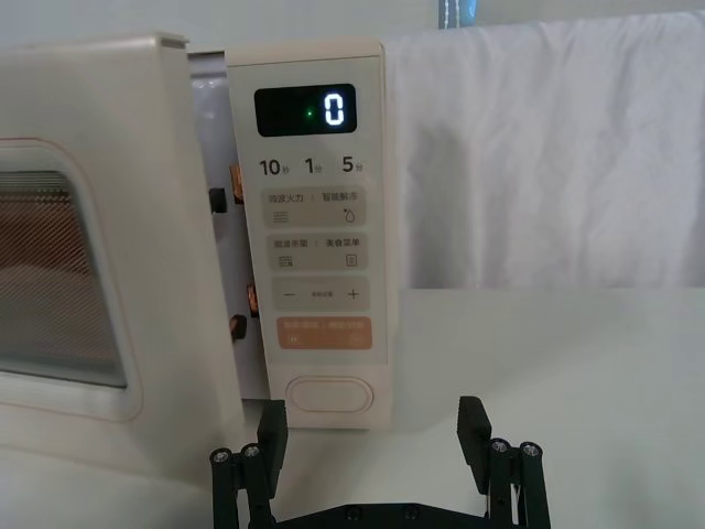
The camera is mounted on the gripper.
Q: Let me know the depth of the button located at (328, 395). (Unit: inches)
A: 11.3 inches.
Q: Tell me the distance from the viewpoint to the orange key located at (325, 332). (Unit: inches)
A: 10.6 inches.
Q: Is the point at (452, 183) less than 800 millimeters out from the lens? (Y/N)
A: Y.
